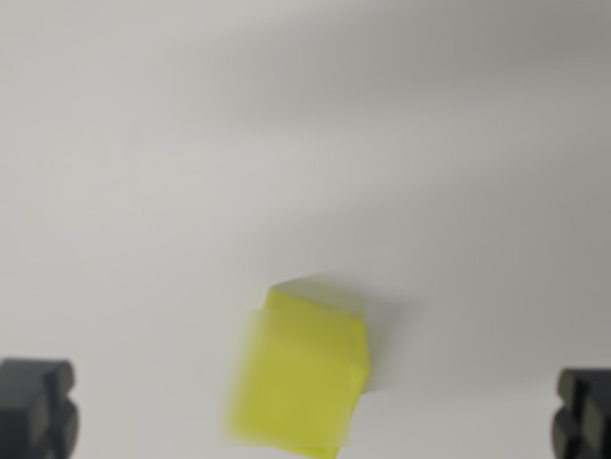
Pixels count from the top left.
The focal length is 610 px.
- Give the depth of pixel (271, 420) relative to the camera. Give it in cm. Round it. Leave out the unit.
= 29
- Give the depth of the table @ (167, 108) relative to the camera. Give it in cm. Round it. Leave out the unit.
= 30
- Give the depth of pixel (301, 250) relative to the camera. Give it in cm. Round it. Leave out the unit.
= 32
